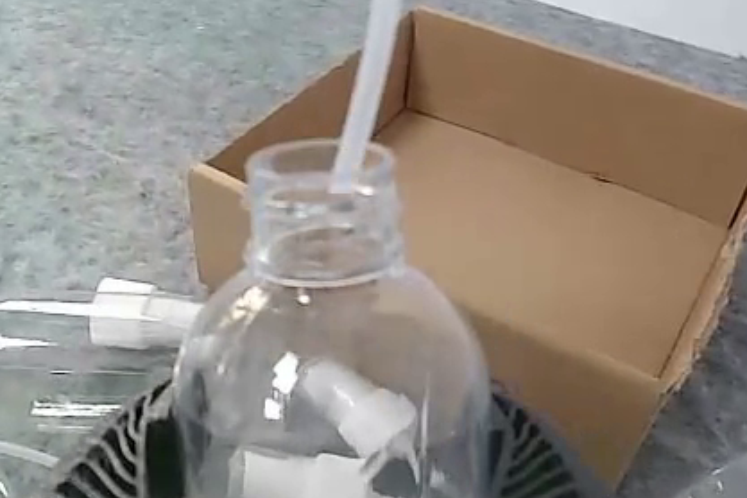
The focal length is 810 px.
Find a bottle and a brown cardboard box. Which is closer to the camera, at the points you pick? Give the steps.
Bottle: pixel (332, 384), depth ~ 10.6 cm
Brown cardboard box: pixel (583, 192), depth ~ 34.6 cm
Compare the depths: 10.6 < 34.6
Closer: bottle
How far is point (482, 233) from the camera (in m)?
0.321
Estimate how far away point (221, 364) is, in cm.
10.9
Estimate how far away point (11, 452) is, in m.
0.244
